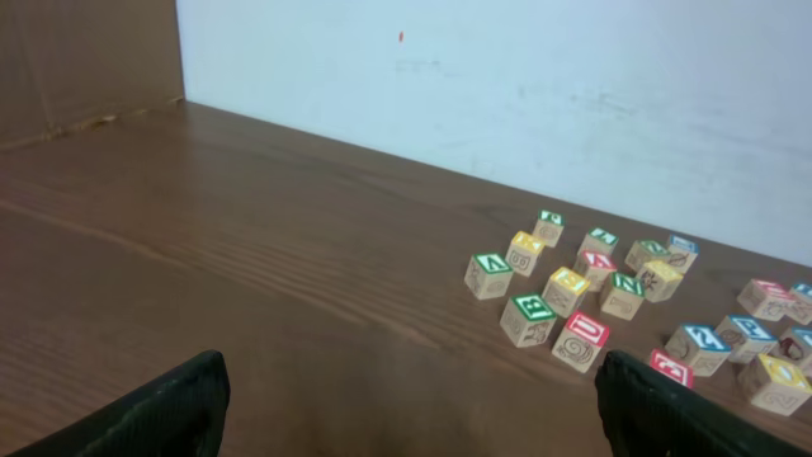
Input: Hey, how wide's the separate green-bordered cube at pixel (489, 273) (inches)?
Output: Just about 1.6 inches.
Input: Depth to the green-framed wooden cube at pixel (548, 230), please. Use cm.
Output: Roughly 47.4 centimeters from the viewpoint.
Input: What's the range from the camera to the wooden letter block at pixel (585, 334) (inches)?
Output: That's 12.6 inches.
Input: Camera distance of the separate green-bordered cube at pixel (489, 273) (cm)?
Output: It's 36.6 centimeters away.
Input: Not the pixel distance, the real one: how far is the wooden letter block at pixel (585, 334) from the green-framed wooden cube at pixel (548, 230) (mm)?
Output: 176 millimeters
